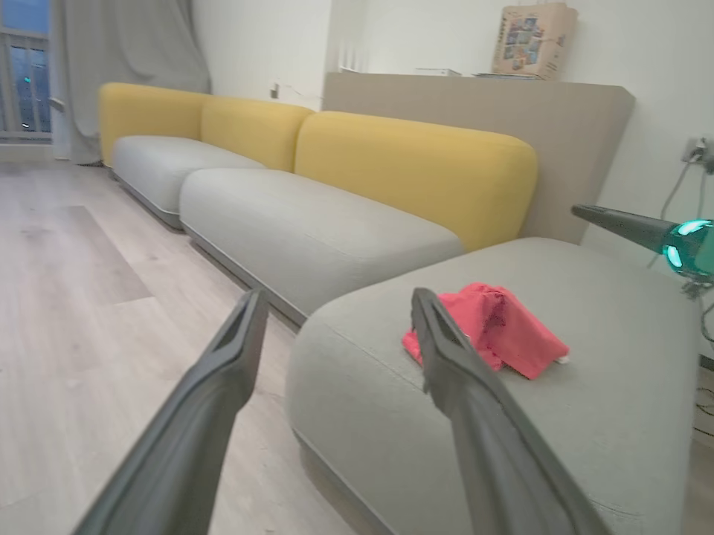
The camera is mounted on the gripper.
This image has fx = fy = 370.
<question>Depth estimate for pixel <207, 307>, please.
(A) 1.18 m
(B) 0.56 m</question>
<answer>(A)</answer>
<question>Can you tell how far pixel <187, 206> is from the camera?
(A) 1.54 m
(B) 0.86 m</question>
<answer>(A)</answer>
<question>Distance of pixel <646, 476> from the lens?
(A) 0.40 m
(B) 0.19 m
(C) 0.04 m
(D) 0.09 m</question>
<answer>(A)</answer>
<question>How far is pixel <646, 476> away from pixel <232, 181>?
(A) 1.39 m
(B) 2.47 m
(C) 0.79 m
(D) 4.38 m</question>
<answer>(A)</answer>
